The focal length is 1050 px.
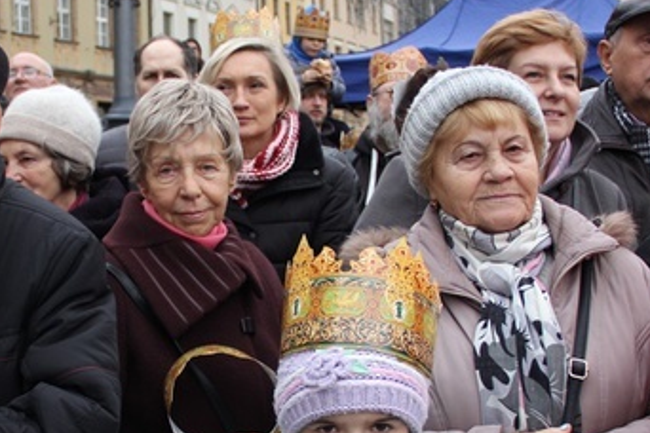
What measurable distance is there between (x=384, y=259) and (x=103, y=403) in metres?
0.63

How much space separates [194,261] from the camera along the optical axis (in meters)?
2.60

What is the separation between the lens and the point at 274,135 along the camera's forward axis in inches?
142

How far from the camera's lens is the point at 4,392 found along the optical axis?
2068 mm

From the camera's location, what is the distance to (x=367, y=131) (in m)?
5.35

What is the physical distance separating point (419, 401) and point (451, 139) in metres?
0.71

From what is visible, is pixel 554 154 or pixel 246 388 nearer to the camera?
pixel 246 388

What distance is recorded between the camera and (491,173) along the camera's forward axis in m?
2.44

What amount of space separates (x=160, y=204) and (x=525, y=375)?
103cm

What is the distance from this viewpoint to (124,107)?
7810 mm

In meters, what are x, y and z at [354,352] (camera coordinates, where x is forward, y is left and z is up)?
(2.04, -0.06, -0.26)

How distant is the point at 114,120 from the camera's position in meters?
6.50

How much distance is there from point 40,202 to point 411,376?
2.98ft

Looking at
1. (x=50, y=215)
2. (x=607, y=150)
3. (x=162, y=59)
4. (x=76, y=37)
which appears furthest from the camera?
(x=76, y=37)

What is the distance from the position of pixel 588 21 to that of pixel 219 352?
10069 mm

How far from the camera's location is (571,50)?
3445 mm

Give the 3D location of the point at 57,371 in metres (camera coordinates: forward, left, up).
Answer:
(2.02, 0.53, -0.31)

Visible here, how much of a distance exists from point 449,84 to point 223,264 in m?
0.70

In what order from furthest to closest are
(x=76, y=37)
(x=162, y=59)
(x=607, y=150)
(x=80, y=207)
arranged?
(x=76, y=37) > (x=162, y=59) > (x=607, y=150) > (x=80, y=207)

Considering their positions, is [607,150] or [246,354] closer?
[246,354]

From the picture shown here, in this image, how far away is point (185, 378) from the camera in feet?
8.19

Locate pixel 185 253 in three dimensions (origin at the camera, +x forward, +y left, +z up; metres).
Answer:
(2.61, 0.35, -0.09)
